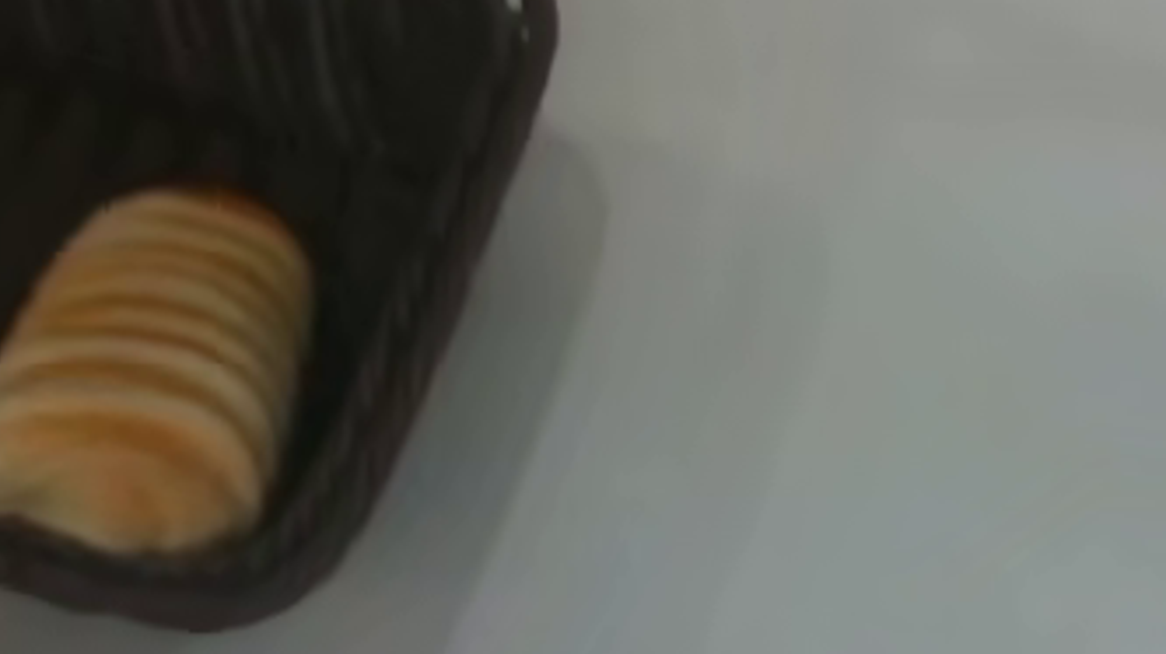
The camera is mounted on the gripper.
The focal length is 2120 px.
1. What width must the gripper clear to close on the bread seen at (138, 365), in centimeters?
Approx. 6.7 cm.
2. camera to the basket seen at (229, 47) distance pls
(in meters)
Approx. 0.592 m.
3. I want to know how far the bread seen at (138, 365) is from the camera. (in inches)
Approx. 19.1 in.
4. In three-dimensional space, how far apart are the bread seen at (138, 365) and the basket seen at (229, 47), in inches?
Approx. 5.7 in.
